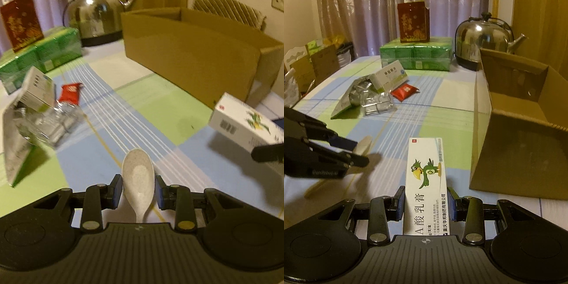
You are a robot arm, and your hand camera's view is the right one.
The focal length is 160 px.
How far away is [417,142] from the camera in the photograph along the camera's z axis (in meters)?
0.168

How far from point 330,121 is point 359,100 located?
3.36 inches

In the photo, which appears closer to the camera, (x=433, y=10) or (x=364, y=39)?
(x=433, y=10)

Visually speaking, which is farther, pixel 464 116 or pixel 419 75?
pixel 419 75

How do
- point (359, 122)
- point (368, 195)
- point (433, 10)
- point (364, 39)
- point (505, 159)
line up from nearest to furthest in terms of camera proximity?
point (505, 159)
point (368, 195)
point (359, 122)
point (433, 10)
point (364, 39)

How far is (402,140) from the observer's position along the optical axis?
0.284 metres

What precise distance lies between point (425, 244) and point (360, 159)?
0.595 ft

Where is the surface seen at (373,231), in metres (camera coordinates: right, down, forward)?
(-0.022, 0.037, 0.059)

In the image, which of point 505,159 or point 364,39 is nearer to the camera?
point 505,159

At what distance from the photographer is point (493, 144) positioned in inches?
5.91

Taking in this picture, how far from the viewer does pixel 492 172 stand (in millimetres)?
177

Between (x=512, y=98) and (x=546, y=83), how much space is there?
11.2cm

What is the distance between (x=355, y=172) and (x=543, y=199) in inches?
11.43

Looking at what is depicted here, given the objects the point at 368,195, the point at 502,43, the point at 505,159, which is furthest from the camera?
the point at 502,43

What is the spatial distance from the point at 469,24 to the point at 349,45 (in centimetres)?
127.9

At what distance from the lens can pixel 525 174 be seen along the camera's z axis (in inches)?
6.46

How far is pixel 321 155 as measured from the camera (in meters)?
0.151

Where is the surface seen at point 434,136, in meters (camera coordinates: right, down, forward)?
(0.015, -0.011, 0.292)

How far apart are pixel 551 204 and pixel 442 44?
54.2cm

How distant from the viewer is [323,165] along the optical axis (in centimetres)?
14.7

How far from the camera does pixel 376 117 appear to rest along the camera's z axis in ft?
1.112

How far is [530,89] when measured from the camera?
37.0cm

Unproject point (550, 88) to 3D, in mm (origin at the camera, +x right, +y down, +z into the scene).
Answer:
(312, -140, 312)
